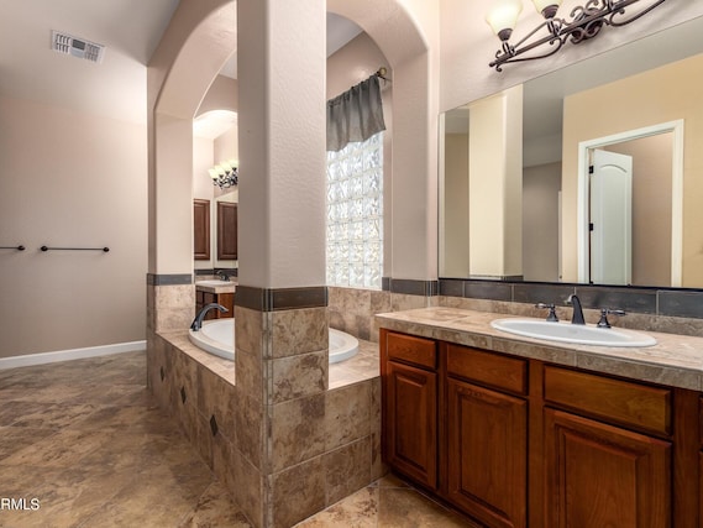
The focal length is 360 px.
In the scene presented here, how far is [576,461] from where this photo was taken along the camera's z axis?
117cm

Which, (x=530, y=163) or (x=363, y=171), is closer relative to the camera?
(x=530, y=163)

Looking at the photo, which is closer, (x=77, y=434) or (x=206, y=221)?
(x=77, y=434)

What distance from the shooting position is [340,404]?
5.39 feet

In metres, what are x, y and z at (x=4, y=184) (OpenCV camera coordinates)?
(-3.41, -0.78, 3.55)

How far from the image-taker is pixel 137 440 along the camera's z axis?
2201 millimetres

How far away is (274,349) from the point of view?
1411mm

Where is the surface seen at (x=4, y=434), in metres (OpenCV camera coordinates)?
(-2.17, 1.07, 2.26)

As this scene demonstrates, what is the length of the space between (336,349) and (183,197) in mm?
1822

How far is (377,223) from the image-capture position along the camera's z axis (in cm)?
281

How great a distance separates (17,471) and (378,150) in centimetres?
288

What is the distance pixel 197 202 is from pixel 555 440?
4.66m

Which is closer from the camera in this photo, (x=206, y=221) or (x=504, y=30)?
(x=504, y=30)

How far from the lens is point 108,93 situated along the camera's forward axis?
3.50m

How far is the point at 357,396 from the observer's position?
1722 mm

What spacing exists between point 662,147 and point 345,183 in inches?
82.8

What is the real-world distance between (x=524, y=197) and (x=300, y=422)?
1.53m

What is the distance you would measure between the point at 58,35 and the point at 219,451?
10.1 feet

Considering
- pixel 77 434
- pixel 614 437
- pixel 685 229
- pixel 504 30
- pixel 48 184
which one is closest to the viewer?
pixel 614 437

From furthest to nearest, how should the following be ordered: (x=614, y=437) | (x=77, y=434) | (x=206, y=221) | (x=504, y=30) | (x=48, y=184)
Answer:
(x=206, y=221)
(x=48, y=184)
(x=77, y=434)
(x=504, y=30)
(x=614, y=437)

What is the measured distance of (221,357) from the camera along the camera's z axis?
207cm

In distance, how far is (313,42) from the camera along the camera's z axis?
4.95 ft

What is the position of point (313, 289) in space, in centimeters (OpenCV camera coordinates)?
(-16, 11, 153)
